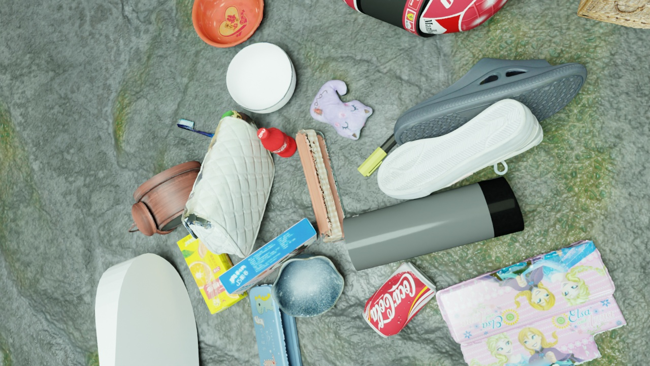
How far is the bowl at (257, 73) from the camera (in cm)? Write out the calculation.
Edges: (261, 42), (261, 113)
Physical span across the view ≈ 11.8 cm
Span in pixels = 113 − 42 = 71 px
Focal length ≈ 470 px
Distance from the camera = focal length × physical span / span in pixels = 470 × 11.8 / 71 = 78.1 cm
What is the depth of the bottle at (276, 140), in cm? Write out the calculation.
Edges: (258, 130), (294, 153)
Physical span across the view ≈ 6.7 cm
Span in pixels = √((294 − 258)² + (153 − 130)²) = 43 px
Distance from the camera = focal length × physical span / span in pixels = 470 × 6.7 / 43 = 73.2 cm
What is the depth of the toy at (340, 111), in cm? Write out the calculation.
Edges: (317, 92), (365, 122)
Physical span across the view ≈ 9.1 cm
Span in pixels = √((365 − 317)² + (122 − 92)²) = 57 px
Distance from the camera = focal length × physical span / span in pixels = 470 × 9.1 / 57 = 75.0 cm
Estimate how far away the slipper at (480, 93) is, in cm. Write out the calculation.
Edges: (406, 110), (585, 78)
Physical span across the view ≈ 26.5 cm
Span in pixels = √((585 − 406)² + (110 − 78)²) = 182 px
Distance from the camera = focal length × physical span / span in pixels = 470 × 26.5 / 182 = 68.4 cm
